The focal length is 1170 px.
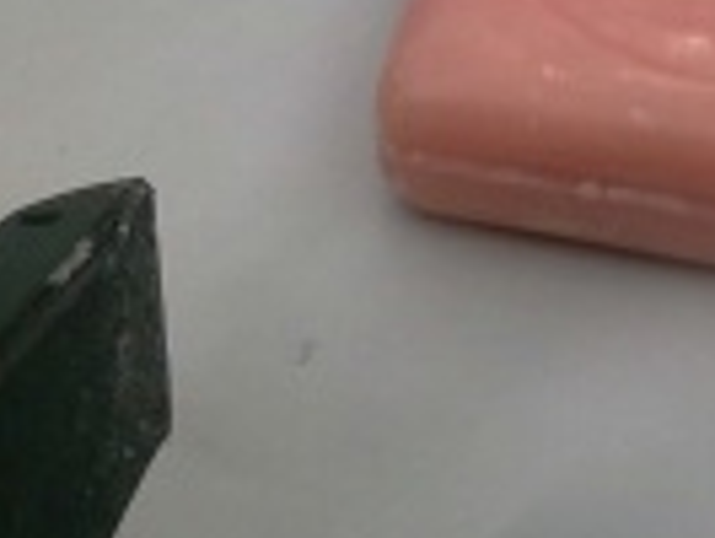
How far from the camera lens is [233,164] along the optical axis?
6.81 inches

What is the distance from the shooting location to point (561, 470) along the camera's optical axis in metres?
0.146

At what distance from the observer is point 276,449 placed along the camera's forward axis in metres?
0.150

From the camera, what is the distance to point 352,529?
144mm

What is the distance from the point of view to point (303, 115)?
0.581 feet

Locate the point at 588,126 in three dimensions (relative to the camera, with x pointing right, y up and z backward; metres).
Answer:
(0.029, 0.018, -0.142)

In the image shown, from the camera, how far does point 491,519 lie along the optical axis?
0.143 meters

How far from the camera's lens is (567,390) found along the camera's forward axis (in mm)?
152

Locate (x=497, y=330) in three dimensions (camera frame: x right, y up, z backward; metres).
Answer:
(0.019, -0.008, -0.156)

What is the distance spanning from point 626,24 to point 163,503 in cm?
8.3

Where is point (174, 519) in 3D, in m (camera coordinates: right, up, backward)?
(-0.021, -0.030, -0.146)

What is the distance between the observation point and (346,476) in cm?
14.8

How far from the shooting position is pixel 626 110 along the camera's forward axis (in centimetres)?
14.1
